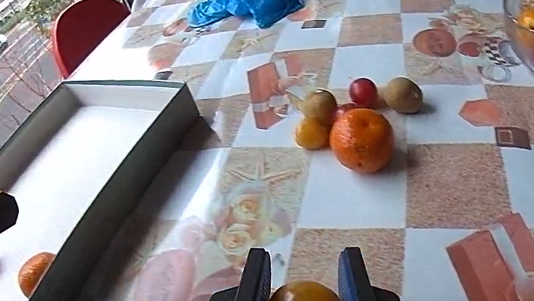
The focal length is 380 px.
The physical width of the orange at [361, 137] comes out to 0.038 metres.
